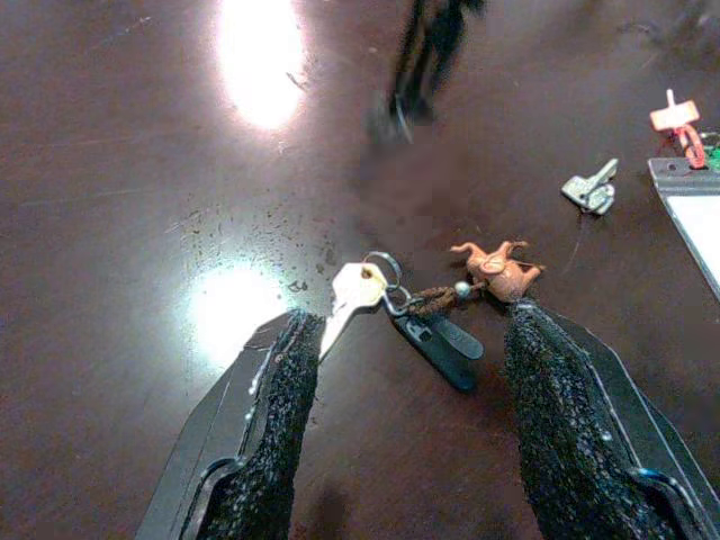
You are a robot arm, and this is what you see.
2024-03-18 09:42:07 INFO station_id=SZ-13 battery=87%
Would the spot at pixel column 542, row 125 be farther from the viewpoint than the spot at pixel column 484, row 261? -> Yes
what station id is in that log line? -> The station id is SZ-13.
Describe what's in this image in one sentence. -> A two-fingered gripper with dark, fuzzy pads is over a shiny dark brown table with a keyring bearing an orange-brown animal figure, some loose silver keys, and part of a clipboard-like item at the right edge.
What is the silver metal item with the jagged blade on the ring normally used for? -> It's a key, used to open or close a lock.
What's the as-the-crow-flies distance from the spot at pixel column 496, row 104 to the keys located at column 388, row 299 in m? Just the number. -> 0.154
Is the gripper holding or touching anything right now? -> It isn't clearly gripping anything; the fingers are open on either side of the keyring, with their tips close to or touching the key and the animal figure.
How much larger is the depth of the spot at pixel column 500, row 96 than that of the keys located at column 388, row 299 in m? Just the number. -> 0.088
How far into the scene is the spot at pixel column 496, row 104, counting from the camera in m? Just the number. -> 0.269
